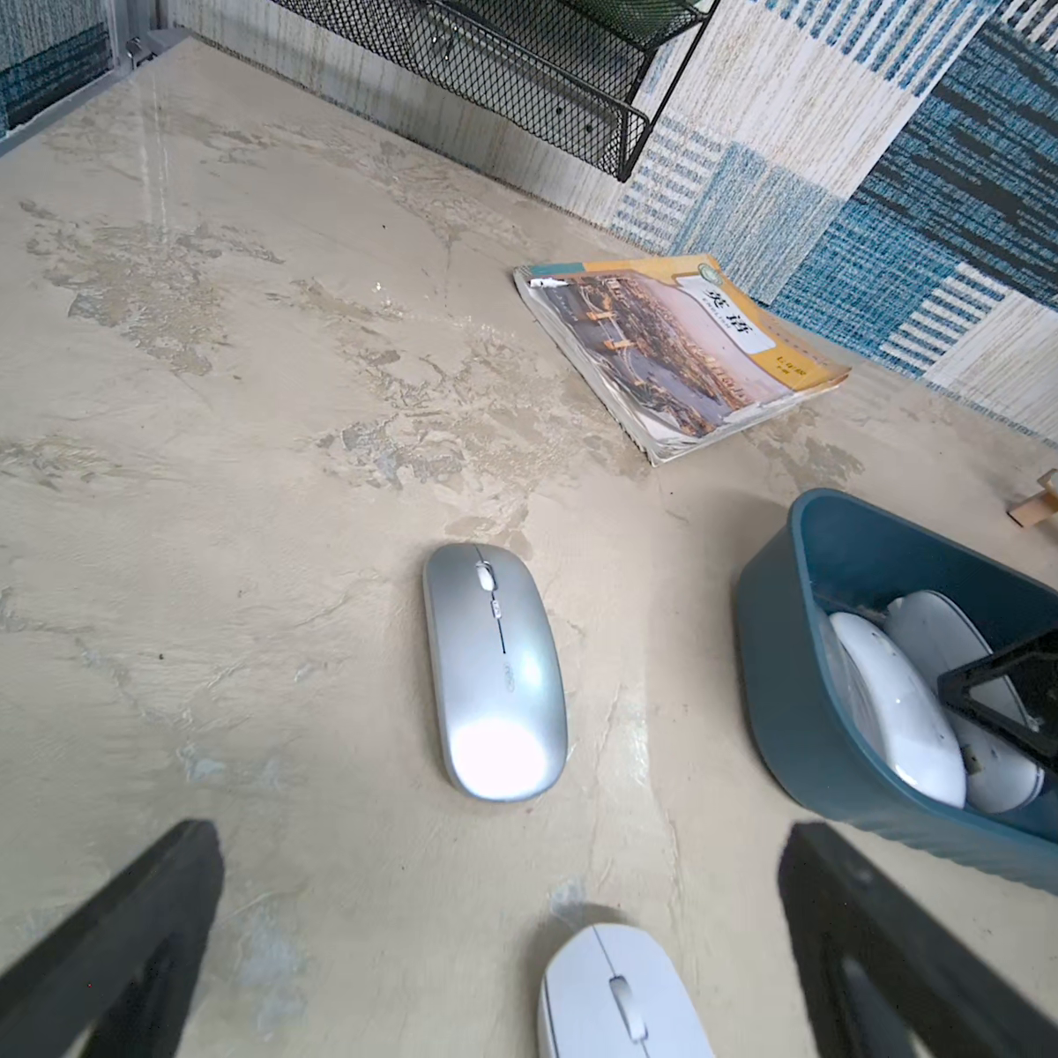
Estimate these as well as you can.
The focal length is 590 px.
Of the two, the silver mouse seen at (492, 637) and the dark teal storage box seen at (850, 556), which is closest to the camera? silver mouse
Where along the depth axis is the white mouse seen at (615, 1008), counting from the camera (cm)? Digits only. 19.1
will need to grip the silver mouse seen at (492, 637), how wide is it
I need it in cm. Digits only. 5.3
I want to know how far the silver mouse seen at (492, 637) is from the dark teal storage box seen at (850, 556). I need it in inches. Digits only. 9.2
